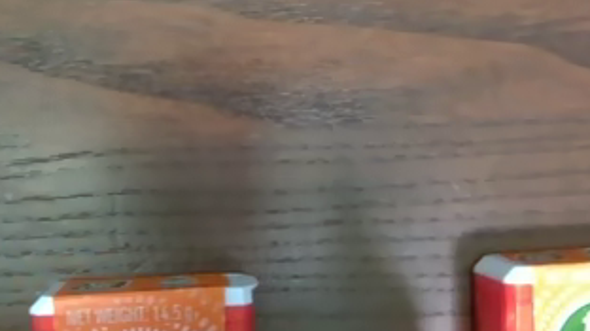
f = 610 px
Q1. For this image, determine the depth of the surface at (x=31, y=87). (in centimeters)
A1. 11.2 centimeters.

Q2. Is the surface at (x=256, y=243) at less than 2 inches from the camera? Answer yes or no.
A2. No.

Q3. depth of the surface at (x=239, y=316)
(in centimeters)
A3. The camera is 10.5 centimeters from the surface at (x=239, y=316).

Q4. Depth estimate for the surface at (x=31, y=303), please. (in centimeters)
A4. It's about 11.1 centimeters away.

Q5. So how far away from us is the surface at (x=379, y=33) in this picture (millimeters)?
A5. That's 124 millimeters.

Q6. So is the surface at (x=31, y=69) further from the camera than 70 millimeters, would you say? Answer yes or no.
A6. Yes.

